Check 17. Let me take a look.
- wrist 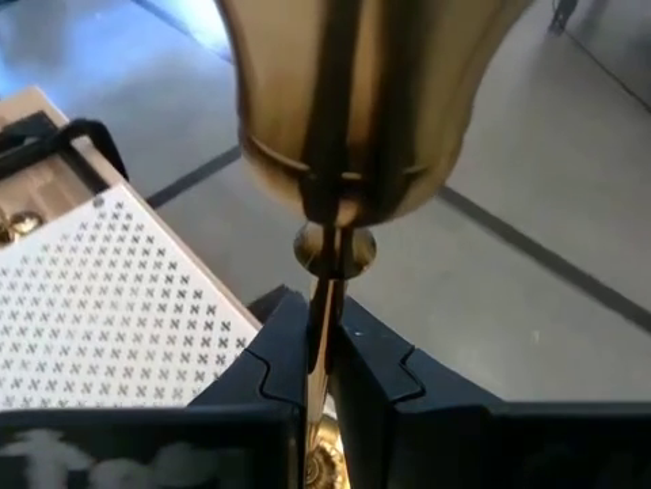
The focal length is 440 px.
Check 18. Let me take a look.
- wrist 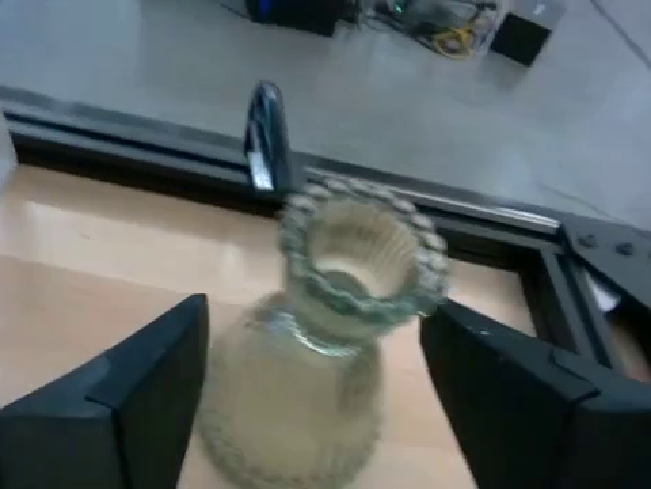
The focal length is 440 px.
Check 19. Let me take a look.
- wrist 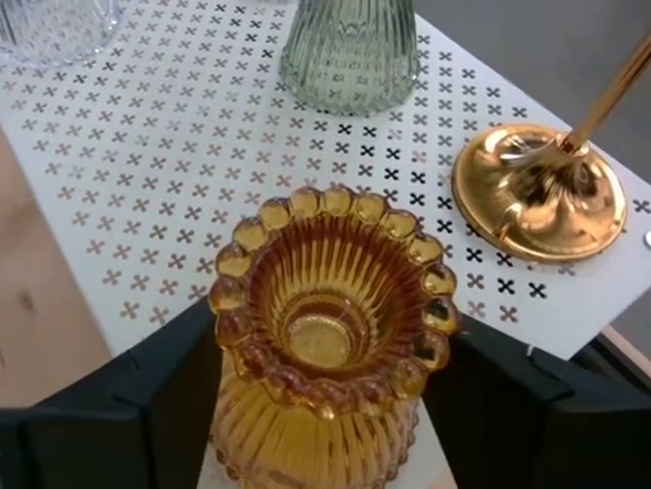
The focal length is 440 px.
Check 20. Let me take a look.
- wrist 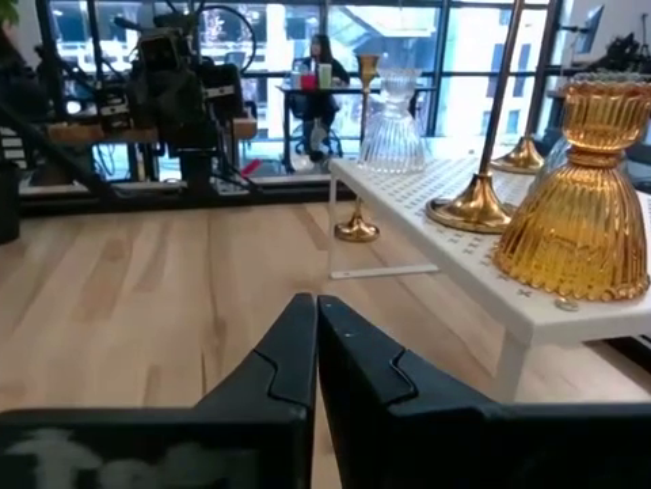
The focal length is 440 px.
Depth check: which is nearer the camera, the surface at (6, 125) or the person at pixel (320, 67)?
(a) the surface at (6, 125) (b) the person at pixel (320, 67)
a

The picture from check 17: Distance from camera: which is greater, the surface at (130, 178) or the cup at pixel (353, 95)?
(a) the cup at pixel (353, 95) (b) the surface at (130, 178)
b

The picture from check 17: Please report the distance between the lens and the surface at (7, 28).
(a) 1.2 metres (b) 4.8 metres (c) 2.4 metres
c

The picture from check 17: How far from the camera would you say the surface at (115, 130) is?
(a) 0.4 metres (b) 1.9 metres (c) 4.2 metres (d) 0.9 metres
b

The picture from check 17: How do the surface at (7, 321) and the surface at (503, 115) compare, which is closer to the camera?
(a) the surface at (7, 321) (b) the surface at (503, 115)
a

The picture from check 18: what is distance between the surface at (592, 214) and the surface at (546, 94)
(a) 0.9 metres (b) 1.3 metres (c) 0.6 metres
a

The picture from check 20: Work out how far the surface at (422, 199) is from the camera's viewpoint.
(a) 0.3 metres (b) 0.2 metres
a

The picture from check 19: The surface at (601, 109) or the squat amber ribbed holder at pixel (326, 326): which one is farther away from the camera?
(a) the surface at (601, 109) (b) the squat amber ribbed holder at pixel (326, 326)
a

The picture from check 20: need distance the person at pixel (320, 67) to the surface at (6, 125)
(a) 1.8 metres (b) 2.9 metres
b

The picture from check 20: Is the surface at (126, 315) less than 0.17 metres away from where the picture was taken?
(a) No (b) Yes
a

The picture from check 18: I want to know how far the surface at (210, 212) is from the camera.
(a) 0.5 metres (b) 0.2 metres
b

